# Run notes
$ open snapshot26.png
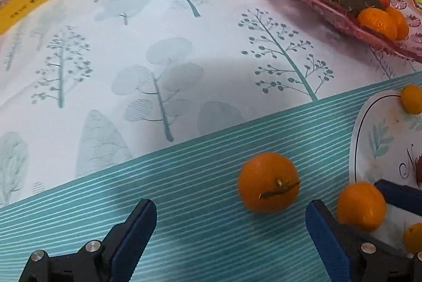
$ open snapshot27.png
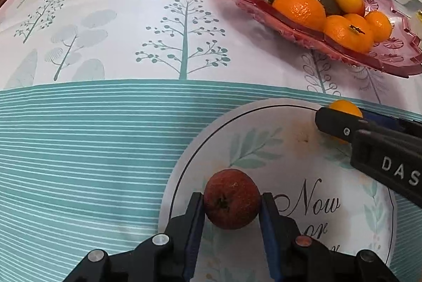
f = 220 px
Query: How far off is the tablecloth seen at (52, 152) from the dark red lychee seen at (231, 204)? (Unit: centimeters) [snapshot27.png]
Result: 14.3 cm
